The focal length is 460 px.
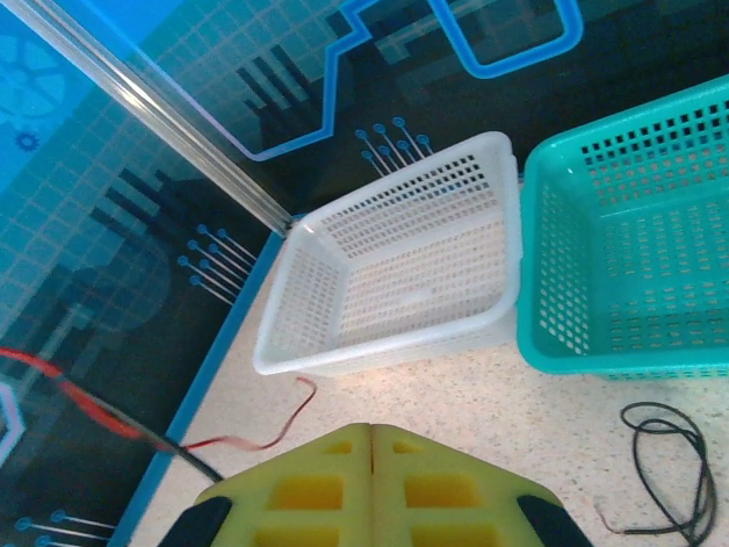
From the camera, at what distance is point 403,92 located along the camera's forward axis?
1.973ft

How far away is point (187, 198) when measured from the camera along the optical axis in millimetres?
856

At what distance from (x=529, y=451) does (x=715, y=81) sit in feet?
1.177

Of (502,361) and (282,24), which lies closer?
(502,361)

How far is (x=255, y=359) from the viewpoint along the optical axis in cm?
56.7

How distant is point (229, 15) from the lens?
0.596m

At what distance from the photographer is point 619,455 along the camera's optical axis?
368 mm

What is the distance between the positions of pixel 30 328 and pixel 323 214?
18.51 inches

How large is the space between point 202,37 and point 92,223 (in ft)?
1.130

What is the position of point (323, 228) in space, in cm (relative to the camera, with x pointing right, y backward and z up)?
(-6.2, -69.2, 6.9)

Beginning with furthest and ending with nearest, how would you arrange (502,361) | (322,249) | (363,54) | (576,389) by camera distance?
(322,249) > (363,54) > (502,361) > (576,389)

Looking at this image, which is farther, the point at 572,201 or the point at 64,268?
the point at 64,268

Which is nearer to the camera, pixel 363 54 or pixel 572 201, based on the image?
pixel 572 201

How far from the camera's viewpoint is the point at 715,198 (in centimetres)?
43.5

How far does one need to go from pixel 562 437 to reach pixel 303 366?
27.0 cm

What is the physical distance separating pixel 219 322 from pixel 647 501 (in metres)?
0.753

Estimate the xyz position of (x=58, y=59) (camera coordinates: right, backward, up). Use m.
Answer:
(-0.480, -0.711, 0.335)

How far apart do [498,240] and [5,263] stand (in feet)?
2.278

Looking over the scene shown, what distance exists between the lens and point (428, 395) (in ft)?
1.681

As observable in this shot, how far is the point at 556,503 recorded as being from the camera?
6.1 centimetres

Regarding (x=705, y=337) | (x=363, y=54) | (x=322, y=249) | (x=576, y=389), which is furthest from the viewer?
(x=322, y=249)

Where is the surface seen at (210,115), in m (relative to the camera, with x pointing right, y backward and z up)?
(-0.269, -0.794, 0.276)

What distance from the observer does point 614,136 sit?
0.436 m
